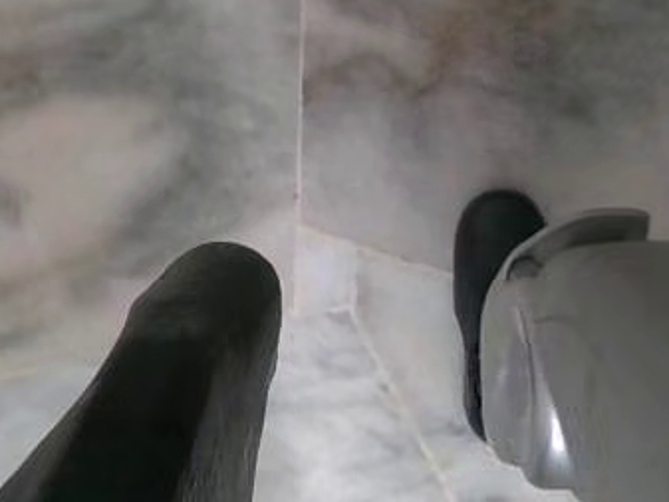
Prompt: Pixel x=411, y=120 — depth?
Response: ~58.4 centimetres

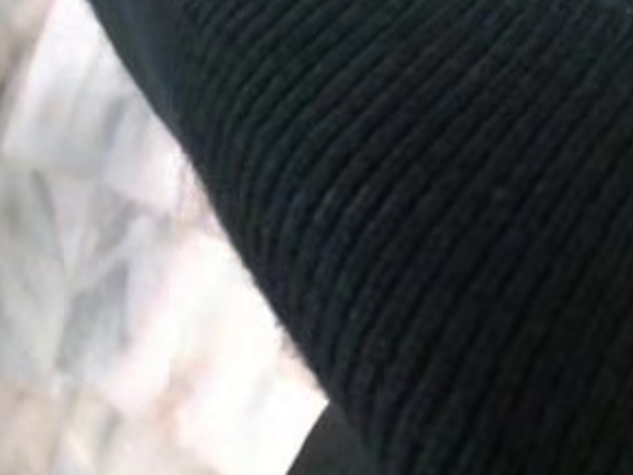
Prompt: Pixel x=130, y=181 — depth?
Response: ~116.8 centimetres

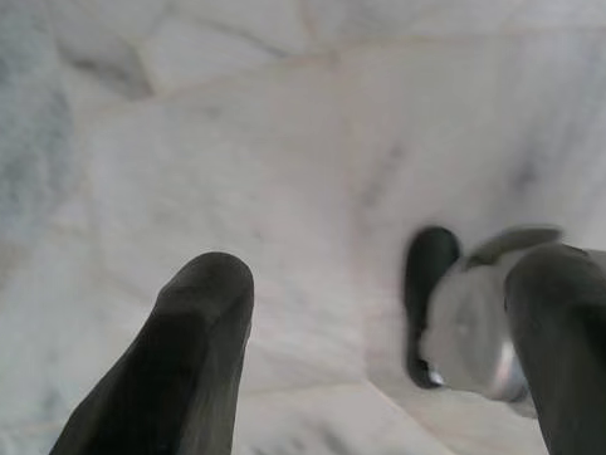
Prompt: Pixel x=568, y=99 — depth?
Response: ~57.3 centimetres

